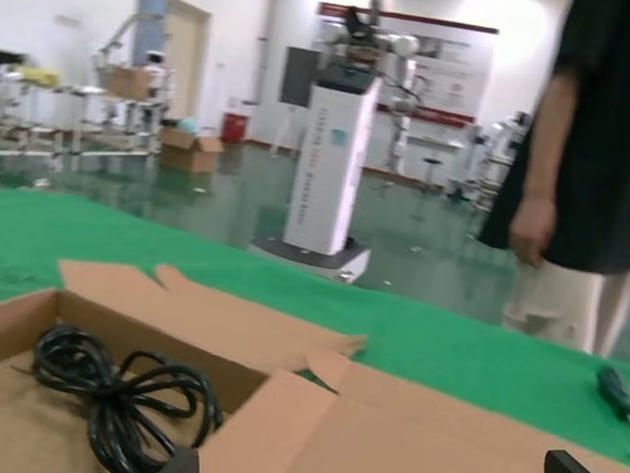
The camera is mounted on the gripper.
How far is point column 150, row 282 from where the picture was taken (m)? No need to be exact. Tell me briefly.
=> Close to 0.6 m.
Checking: how far is the lid at column 433, row 468 from my camera right now (m)? No need to be exact. Answer in a sentence.
=> I'd estimate 0.3 m.
Say the depth of point column 234, row 234. Measure in m. No need to be exact. Tell me briefly.
=> Roughly 3.6 m from the viewpoint.
